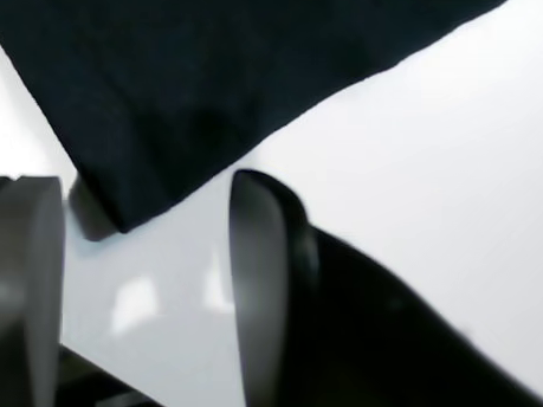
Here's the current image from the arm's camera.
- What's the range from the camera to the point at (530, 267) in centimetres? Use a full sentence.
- The camera's distance to the point at (530, 267) comes out to 26.8 cm.
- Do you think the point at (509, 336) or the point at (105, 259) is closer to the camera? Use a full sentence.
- Depth-wise, of the point at (509, 336) and the point at (105, 259), the nearer is the point at (105, 259).
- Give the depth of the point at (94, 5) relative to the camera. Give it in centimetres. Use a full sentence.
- From the lens, the point at (94, 5) is about 20.0 cm away.
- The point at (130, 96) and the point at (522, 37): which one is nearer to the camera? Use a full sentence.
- For the point at (130, 96) versus the point at (522, 37), closer to the camera is the point at (130, 96).
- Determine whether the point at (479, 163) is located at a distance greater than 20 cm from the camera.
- yes
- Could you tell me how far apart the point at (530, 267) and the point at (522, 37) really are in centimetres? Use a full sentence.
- The real-world distance between the point at (530, 267) and the point at (522, 37) is approximately 8.5 cm.
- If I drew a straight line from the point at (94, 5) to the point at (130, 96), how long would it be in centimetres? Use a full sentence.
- The distance from the point at (94, 5) to the point at (130, 96) is 3.1 cm.
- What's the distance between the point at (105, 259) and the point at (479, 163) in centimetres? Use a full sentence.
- The actual distance between the point at (105, 259) and the point at (479, 163) is close to 14.0 cm.
